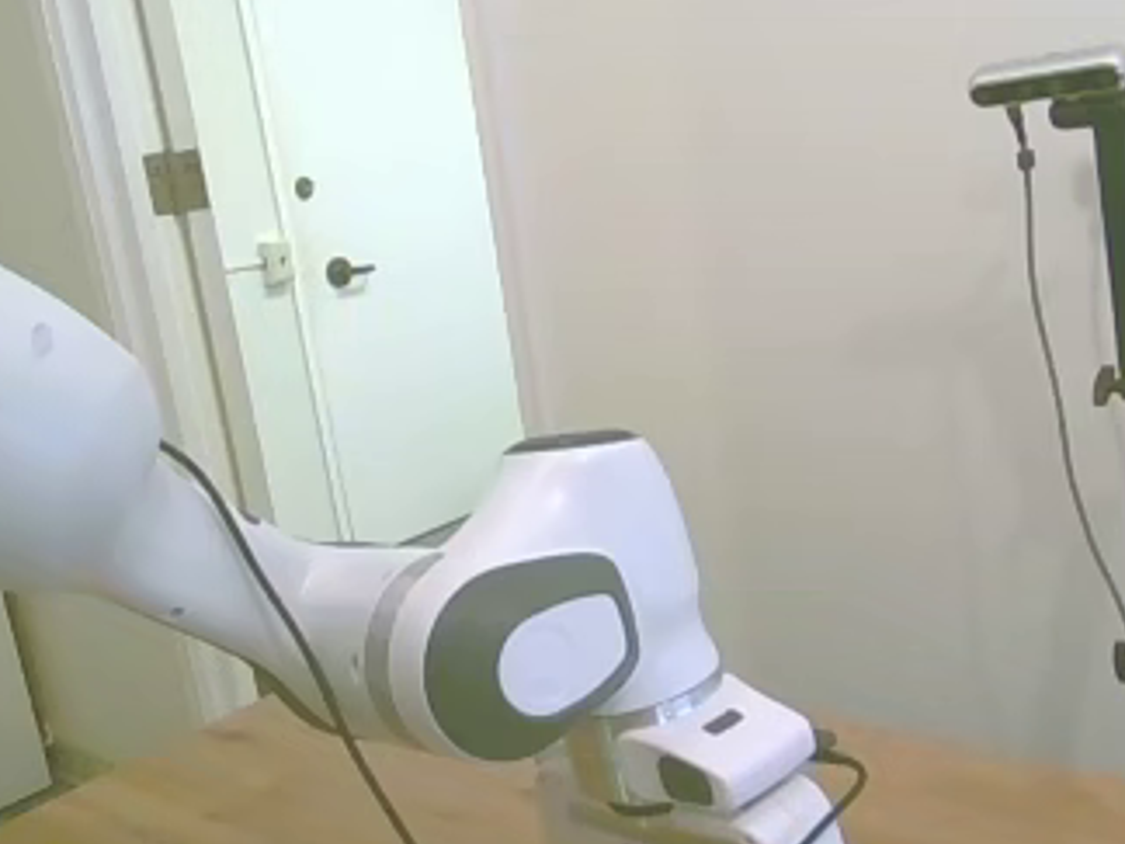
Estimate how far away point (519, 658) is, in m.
0.580
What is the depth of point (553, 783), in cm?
74.9
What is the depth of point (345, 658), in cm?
62.1
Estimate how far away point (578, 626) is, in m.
0.596
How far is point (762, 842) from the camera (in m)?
0.619
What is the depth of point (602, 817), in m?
0.729
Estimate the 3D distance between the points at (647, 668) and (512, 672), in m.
0.092
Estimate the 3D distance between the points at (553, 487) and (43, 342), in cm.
23.9
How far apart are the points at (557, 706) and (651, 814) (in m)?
0.115
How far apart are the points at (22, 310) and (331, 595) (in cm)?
22.8
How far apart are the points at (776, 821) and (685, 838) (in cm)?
7.0
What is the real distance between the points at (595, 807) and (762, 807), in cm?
13.1
